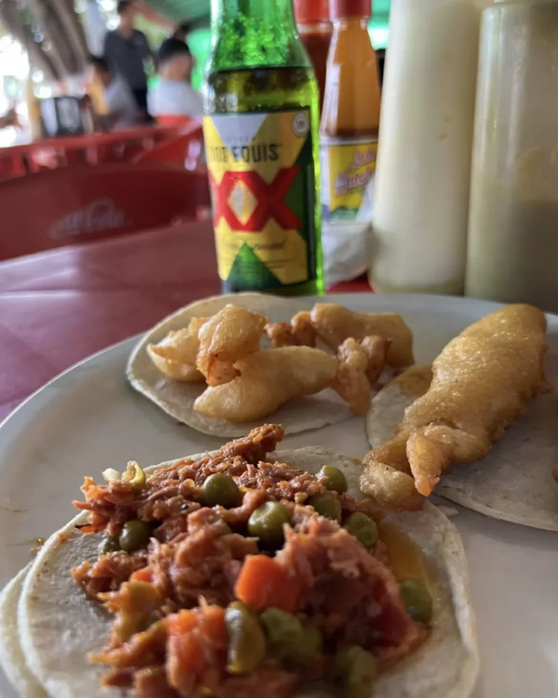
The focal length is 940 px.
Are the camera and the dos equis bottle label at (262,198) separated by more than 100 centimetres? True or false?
false
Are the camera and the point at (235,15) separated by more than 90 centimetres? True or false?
false
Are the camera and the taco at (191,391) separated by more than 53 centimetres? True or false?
false
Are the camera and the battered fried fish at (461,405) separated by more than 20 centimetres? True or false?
true
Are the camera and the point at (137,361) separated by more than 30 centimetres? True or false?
true
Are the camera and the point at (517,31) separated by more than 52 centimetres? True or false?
false
